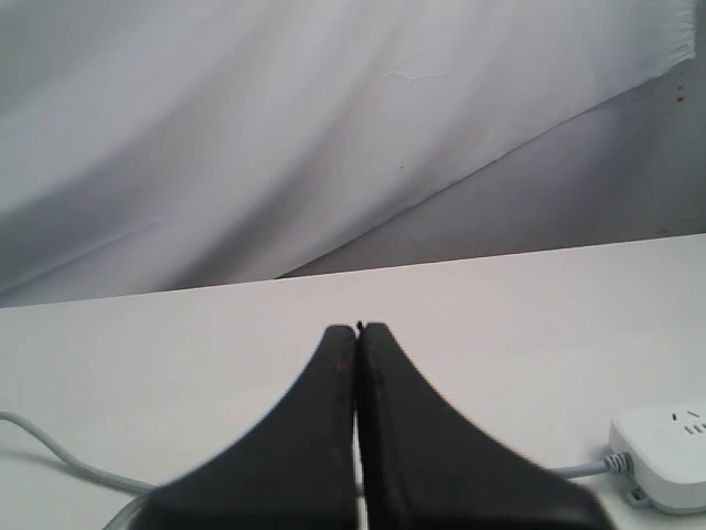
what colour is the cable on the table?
Grey
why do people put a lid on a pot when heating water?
The lid traps heat and steam, so the water boils faster.
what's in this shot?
A mostly bare white table with a cable running to a power strip at the right edge, a draped cloth behind it, and the gripper in the foreground.
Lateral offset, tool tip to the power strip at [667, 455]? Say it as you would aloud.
Nineteen centimetres right.
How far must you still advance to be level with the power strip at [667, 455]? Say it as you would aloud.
Seventeen centimetres.
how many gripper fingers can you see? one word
Two
